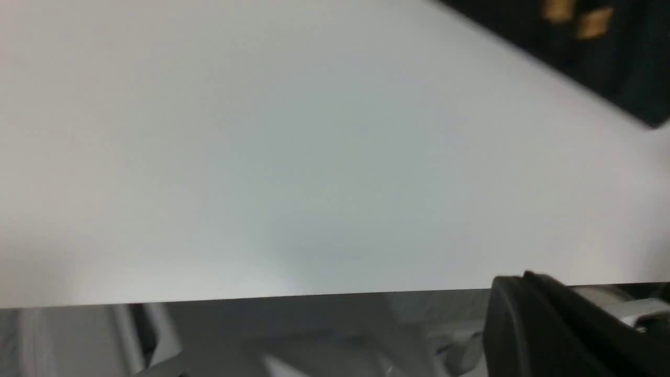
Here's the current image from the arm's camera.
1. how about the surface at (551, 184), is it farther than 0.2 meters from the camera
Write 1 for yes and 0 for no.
1
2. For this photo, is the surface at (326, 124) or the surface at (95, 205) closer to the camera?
the surface at (95, 205)
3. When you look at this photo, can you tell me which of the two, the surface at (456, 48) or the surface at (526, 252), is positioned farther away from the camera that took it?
the surface at (526, 252)
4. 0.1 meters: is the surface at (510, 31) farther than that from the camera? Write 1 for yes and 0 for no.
1
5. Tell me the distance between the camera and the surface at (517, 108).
about 0.33 meters
